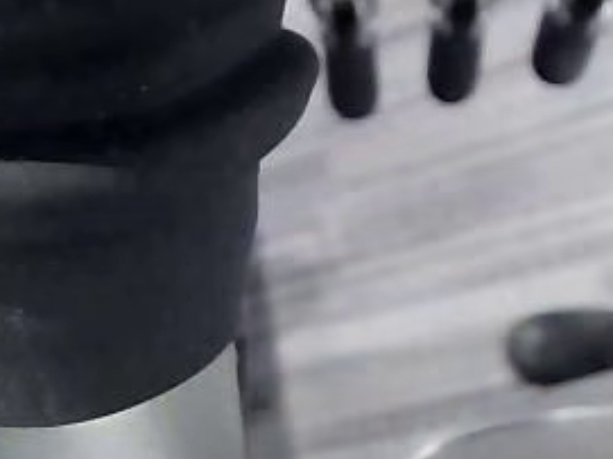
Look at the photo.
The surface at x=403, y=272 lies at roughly 60.6 cm from the camera.
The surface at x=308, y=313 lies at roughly 64.7 cm from the camera.
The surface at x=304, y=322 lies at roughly 64.8 cm from the camera.
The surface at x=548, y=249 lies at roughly 54.7 cm from the camera.
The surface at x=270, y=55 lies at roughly 6.0 cm from the camera.
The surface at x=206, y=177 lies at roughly 5.9 cm from the camera.
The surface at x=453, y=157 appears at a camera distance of 59.2 cm.
